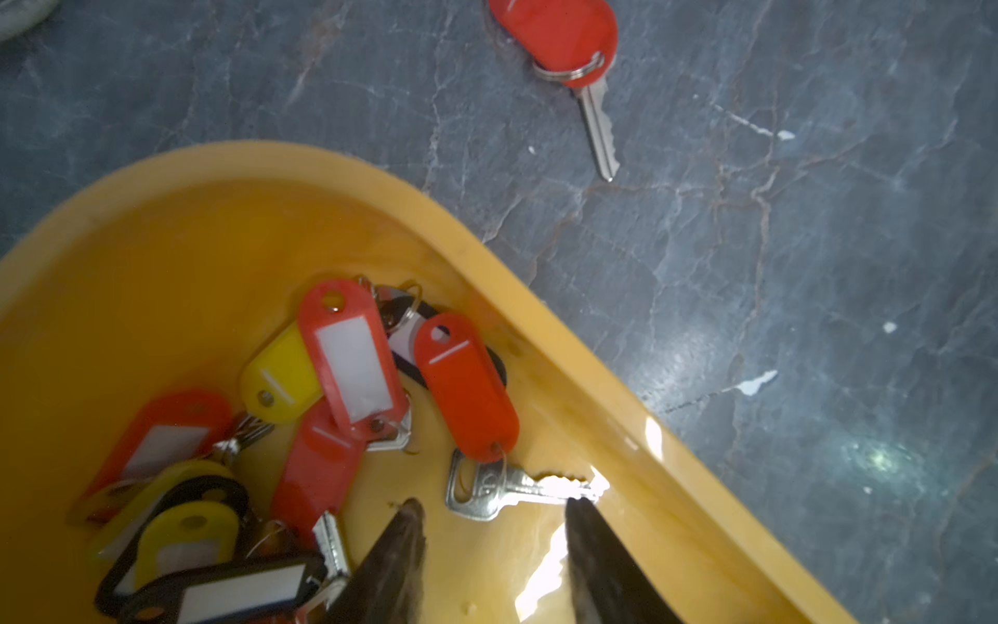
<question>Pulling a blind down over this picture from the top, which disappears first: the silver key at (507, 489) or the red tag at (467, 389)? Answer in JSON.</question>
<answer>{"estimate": "the red tag"}</answer>
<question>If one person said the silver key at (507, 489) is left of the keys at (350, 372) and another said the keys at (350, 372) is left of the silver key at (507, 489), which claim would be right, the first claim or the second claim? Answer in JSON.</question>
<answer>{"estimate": "the second claim"}</answer>
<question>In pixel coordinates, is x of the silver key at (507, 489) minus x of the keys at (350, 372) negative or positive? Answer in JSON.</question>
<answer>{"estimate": "positive"}</answer>
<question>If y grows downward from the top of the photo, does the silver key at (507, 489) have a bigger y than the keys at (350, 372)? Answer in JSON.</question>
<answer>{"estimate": "yes"}</answer>
